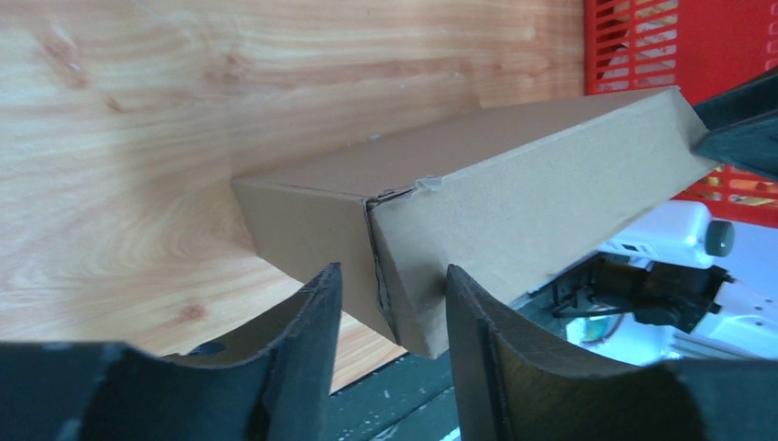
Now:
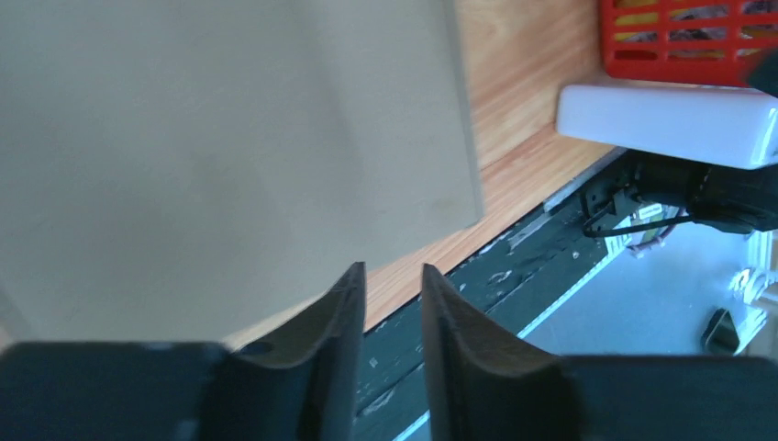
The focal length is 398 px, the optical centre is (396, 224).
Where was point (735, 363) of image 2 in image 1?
on the gripper
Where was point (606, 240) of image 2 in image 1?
[568, 329]
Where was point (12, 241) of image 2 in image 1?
[175, 208]
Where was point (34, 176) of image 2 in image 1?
[210, 165]
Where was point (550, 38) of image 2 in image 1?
hidden
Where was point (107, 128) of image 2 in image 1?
[268, 145]
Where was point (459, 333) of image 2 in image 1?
on the gripper
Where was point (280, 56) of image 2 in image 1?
[385, 129]
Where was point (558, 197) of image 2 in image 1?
[538, 285]
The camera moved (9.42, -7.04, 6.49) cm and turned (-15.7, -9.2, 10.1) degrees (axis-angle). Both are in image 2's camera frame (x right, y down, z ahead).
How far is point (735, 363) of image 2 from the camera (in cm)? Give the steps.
Match in image 1: it moves with the camera, so can't triangulate
Depth by eye: about 3.3 cm
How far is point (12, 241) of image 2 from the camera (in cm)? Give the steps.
Match in image 1: (175, 208)
Lens distortion: small
Without the rotation = (175, 208) rotated by (15.7, 9.2, -10.1) degrees = (238, 134)
Shift in x = 238 - 12 = 226 px
Pixels from centre = 238 - 396 = -158 px
Depth = (focal length * move right - pixels from centre * move ahead) / shift = (398 * 9.42 - (-158) * 6.49) / 226 = (3749.16 - (-1025.42)) / 226 = 4774.58 / 226 = 21.1 cm
